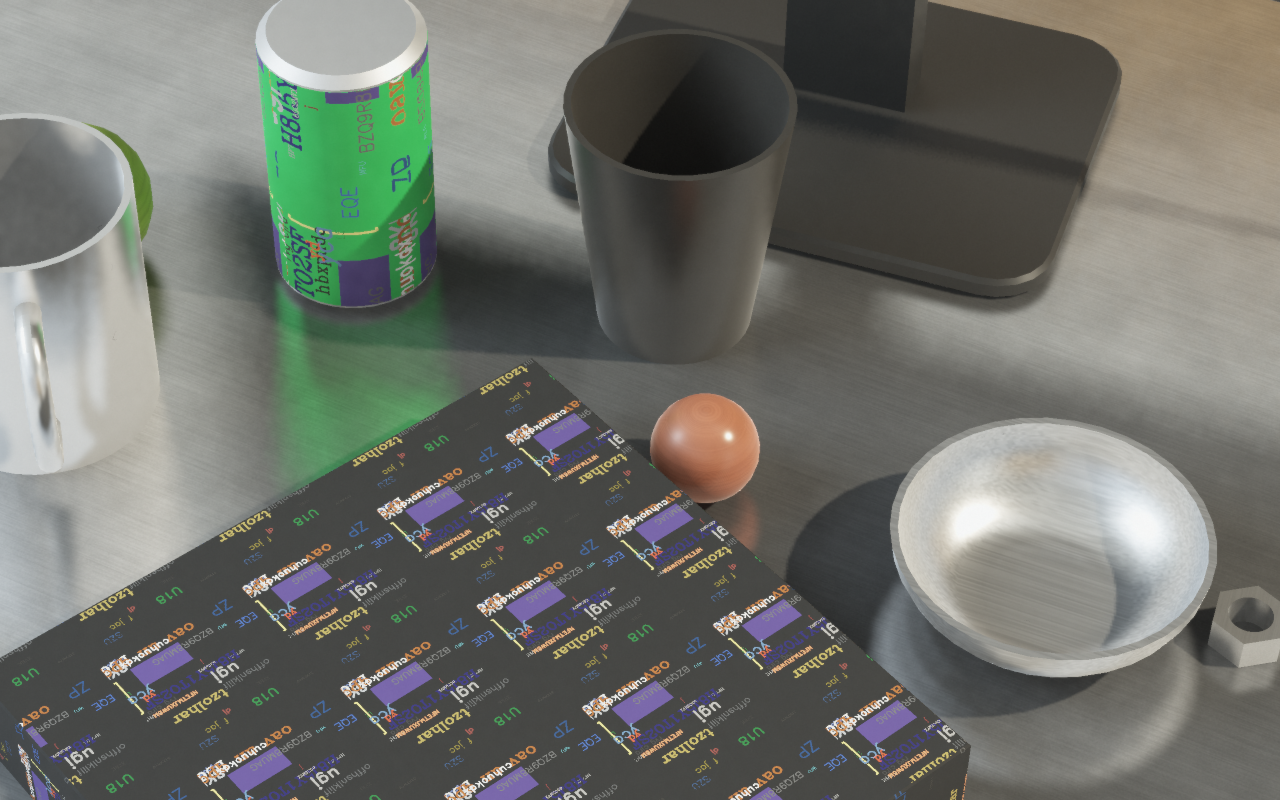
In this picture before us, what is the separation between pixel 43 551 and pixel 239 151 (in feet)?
0.772

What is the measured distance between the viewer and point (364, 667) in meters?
1.090

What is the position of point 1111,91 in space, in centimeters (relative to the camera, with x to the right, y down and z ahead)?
(20.4, -13.4, 136.4)

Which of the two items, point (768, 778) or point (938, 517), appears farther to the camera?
point (938, 517)

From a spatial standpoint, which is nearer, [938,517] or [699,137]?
[938,517]

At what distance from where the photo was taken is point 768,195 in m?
1.202

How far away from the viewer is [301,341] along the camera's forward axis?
1.263 m

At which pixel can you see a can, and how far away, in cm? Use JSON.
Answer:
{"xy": [348, 147], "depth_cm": 121.0}

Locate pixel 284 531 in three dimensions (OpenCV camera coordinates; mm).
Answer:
(-128, 47, 1134)

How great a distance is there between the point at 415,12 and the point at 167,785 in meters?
0.332

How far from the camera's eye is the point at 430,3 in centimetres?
141.6

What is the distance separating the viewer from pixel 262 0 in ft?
4.646

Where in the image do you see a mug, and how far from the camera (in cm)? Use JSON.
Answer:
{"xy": [70, 300], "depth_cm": 115.4}

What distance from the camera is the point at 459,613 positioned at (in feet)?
3.636

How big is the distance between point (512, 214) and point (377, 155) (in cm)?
11.3

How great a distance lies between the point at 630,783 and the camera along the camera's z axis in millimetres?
1057

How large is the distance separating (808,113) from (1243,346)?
21.5 centimetres

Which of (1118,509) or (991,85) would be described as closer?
(1118,509)

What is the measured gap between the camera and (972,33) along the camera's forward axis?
54.73 inches
